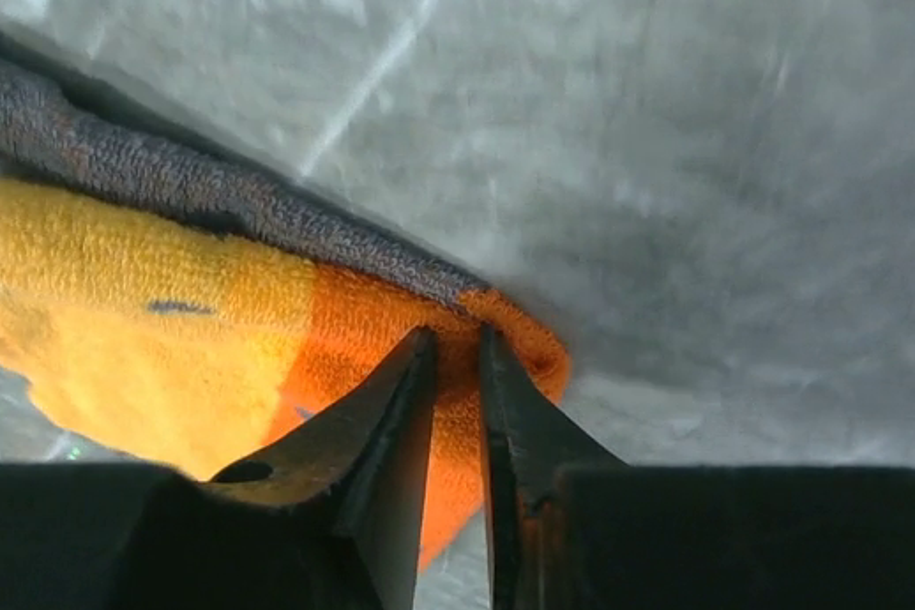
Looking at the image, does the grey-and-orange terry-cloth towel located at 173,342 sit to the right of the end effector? no
